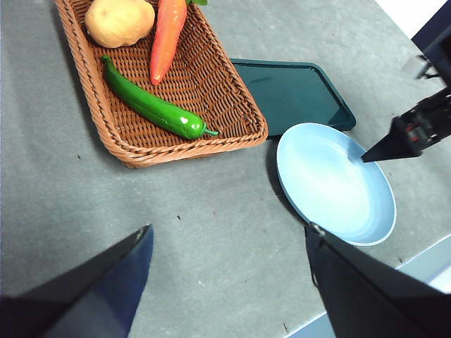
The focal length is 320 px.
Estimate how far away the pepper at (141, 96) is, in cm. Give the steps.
Real size ~ 13.7 cm
Opposite edges: (105, 73), (201, 136)
Size in pixels = sqrt((201 - 105)**2 + (136 - 73)**2) = 115 px
Depth = focal length * real size / size in pixels = 320 * 13.7 / 115 = 38.1 cm
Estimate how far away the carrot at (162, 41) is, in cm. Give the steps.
Real size ~ 3.1 cm
Opposite edges: (153, 40), (177, 43)
Size in pixels = sqrt((177 - 153)**2 + (43 - 40)**2) = 24 px
Depth = focal length * real size / size in pixels = 320 * 3.1 / 24 = 41.3 cm
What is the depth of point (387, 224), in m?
0.446
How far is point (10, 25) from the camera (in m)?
0.388
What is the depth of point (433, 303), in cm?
6.4
